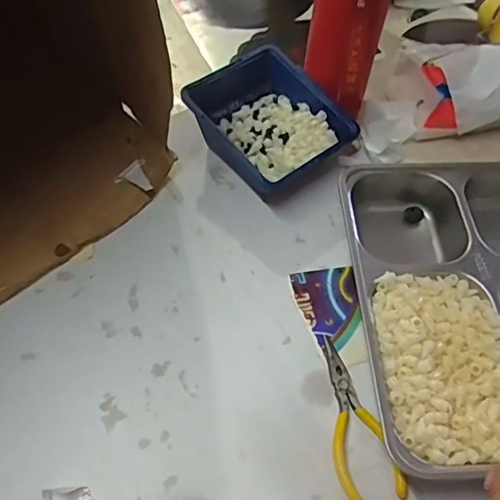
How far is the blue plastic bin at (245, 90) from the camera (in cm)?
48.7
